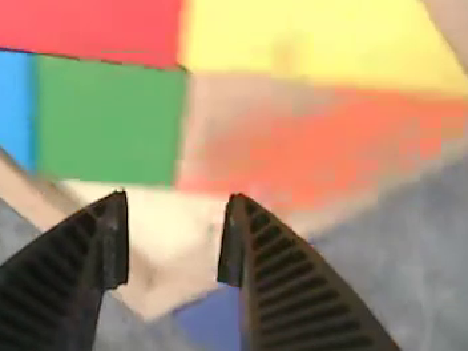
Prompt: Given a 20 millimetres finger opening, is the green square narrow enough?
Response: no

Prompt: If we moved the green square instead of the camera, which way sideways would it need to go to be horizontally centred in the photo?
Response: right

